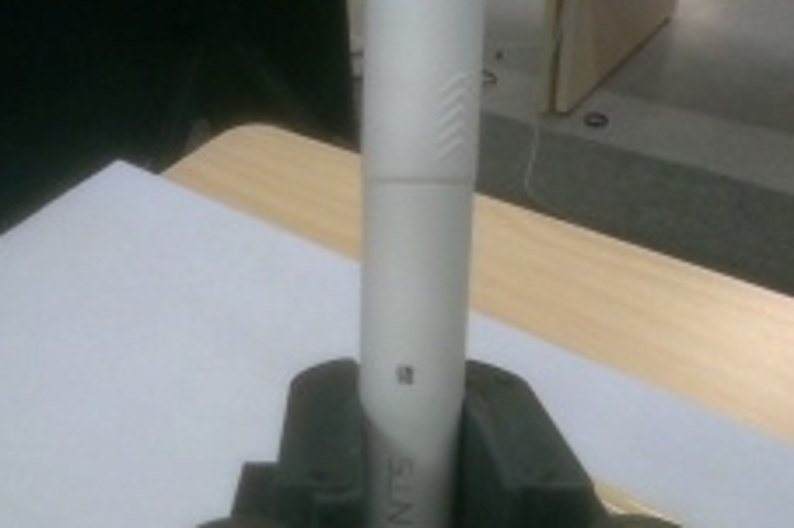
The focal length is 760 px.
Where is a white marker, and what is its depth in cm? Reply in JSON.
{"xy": [410, 477], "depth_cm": 9.0}
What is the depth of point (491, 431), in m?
0.084
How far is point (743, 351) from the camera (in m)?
0.313
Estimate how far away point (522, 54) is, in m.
1.864
